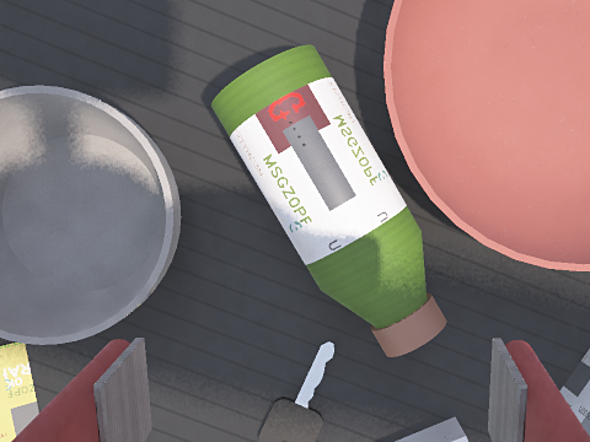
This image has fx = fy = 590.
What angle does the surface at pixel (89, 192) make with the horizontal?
0 degrees
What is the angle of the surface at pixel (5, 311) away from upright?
10 degrees
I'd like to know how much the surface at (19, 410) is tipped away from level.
27 degrees
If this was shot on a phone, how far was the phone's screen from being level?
4 degrees
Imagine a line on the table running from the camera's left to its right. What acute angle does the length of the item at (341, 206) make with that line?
59 degrees
